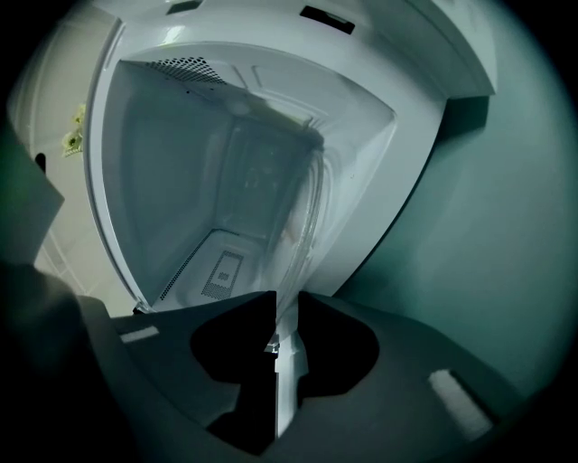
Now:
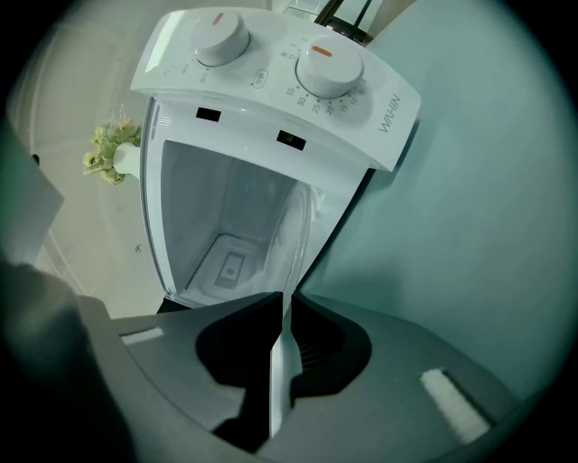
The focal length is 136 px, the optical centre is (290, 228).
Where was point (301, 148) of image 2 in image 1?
[347, 31]
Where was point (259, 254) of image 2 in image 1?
[262, 255]
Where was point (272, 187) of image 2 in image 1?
[279, 170]
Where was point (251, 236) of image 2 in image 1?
[252, 232]
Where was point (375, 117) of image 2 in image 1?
out of view
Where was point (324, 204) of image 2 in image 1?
[397, 141]
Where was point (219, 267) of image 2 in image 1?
[209, 271]
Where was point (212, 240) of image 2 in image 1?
[203, 236]
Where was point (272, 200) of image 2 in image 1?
[278, 186]
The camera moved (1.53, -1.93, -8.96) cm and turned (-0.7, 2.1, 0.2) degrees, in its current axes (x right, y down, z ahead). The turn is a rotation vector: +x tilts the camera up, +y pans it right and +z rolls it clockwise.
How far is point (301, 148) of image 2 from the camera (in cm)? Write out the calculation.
In image 1: (347, 31)
Lens distortion: too large to triangulate
Estimated depth ≈ 11.4 cm
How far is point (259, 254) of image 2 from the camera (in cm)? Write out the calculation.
In image 1: (262, 255)
Lens distortion: small
Corrected for the turn = (262, 255) rotated by (0.7, -2.1, -0.2) degrees = (257, 254)
Disparity in x = 257 - 259 = -2 px, too small to triangulate
Estimated depth ≈ 42.8 cm
